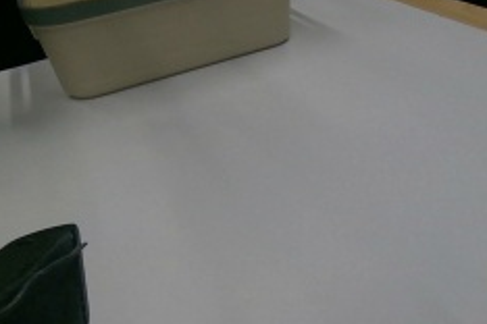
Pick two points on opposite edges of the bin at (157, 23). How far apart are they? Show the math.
Actual span ~ 24.7 cm
Opposite edges: (30, 30), (288, 30)
Span in pixels = 288 - 30 = 258 px
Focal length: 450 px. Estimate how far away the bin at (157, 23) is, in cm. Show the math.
Distance = focal length * actual span / span in pixels = 450 * 24.7 / 258 = 43.1 cm
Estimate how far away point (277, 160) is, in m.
0.32
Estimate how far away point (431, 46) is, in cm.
44.7
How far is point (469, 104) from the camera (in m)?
0.35
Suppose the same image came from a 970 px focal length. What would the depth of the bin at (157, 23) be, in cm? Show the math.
Distance = focal length * actual span / span in pixels = 970 * 24.7 / 258 = 92.9 cm
